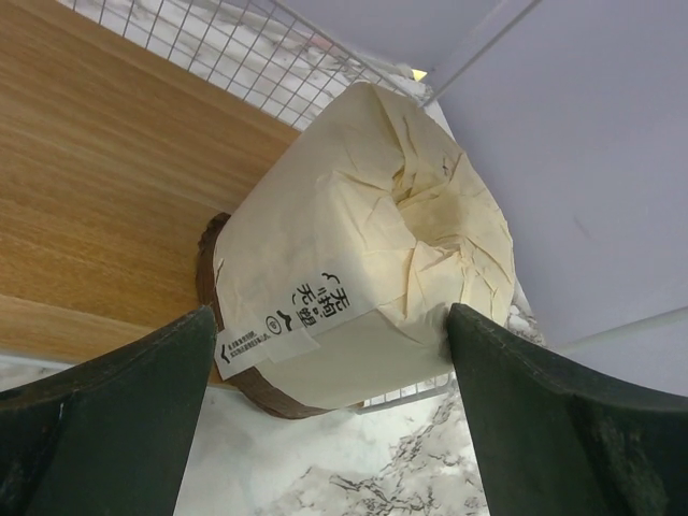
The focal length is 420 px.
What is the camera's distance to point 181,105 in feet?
0.831

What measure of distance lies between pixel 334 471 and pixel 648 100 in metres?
0.400

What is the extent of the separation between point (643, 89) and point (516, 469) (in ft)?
1.352

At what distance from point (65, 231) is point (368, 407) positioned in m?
0.189

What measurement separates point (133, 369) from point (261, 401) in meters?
0.113

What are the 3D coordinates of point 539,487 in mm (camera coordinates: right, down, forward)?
(36, 43, 79)

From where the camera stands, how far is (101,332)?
17.8cm

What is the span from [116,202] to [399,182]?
0.140m

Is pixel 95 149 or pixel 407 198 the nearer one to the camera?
pixel 407 198

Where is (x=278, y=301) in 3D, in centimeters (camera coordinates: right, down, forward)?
(-2.4, 1.5, 15.2)

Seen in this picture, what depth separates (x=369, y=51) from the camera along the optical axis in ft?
1.497

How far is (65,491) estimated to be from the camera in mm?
71

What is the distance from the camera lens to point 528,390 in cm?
8.3

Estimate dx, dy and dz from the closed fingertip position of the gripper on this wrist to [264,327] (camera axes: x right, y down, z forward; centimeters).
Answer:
(-2.5, 0.6, 1.4)

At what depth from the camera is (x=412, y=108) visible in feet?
0.598

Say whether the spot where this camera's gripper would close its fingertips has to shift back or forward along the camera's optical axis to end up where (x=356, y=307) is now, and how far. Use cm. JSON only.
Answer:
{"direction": "back", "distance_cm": 2.1}

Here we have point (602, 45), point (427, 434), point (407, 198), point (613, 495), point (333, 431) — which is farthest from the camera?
point (602, 45)

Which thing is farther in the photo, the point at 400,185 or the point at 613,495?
the point at 400,185

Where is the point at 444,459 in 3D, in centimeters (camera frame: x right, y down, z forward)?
(6.6, 13.5, 28.3)

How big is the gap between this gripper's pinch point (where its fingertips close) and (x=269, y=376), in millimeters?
49

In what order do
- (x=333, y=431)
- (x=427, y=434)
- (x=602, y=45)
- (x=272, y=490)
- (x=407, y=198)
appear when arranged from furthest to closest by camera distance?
1. (x=602, y=45)
2. (x=427, y=434)
3. (x=333, y=431)
4. (x=272, y=490)
5. (x=407, y=198)

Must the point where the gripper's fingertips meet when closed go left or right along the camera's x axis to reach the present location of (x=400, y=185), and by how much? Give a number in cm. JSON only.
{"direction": "right", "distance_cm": 2.6}

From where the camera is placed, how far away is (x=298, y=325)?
0.149 meters

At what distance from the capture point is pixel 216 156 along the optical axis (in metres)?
0.254

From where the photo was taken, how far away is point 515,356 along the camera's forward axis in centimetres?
9.3

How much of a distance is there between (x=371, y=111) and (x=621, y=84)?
0.344 metres

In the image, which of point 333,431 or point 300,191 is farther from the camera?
point 333,431
